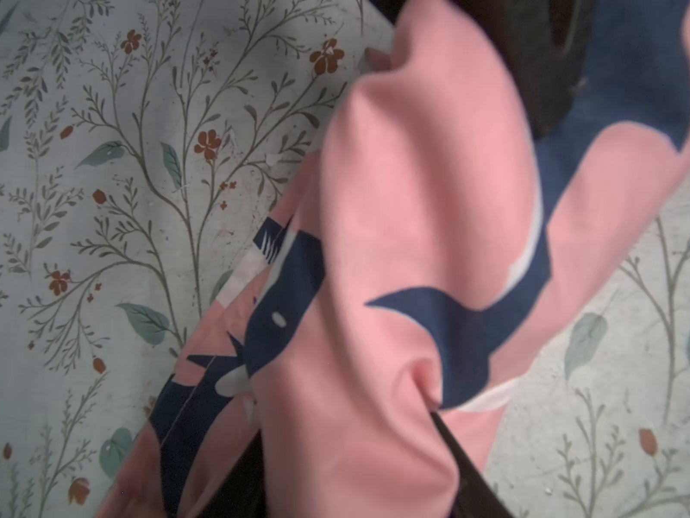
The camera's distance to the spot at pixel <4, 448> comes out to 150 millimetres.
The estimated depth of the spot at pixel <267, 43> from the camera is 161 millimetres.
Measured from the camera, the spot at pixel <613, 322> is 109 millimetres away.
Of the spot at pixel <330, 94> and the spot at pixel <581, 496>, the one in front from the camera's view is the spot at pixel <581, 496>.
